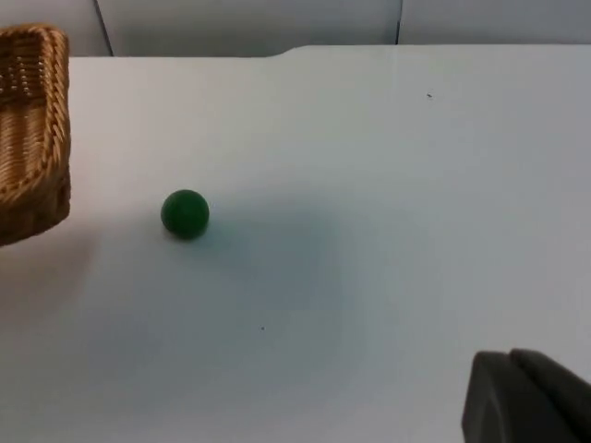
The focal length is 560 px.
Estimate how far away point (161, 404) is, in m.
0.42
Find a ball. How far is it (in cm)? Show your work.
Location: (186, 212)
Edges: (185, 189), (185, 240)
Apparent size = 240 − 189 = 51 px
Real size ≈ 4.8 cm
Depth = focal length × real size / apparent size = 560 × 4.8 / 51 = 52.7 cm
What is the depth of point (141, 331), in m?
0.46
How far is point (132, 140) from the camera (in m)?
0.63
